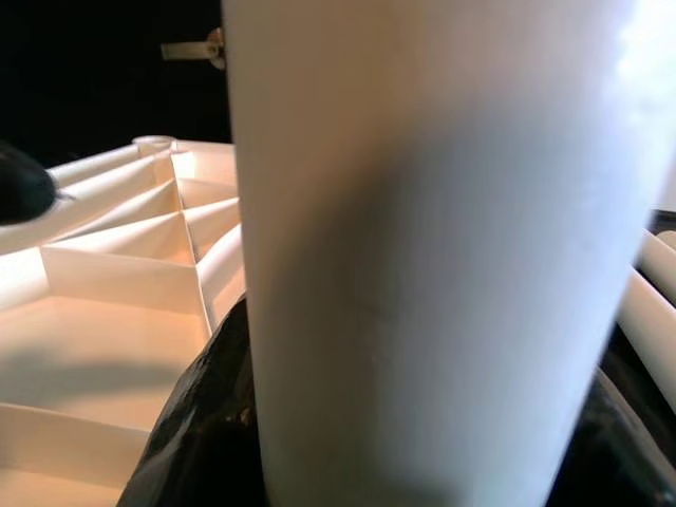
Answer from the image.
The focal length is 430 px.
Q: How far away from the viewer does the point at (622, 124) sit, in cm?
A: That's 4.5 cm.
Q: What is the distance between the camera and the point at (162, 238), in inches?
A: 13.3 in.
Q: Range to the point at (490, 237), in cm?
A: It's 4.8 cm away.
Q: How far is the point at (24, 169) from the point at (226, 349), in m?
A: Straight line: 0.076 m.
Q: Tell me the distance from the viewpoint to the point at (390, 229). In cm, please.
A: Its depth is about 4.8 cm.
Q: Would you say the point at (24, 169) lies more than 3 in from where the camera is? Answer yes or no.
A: Yes
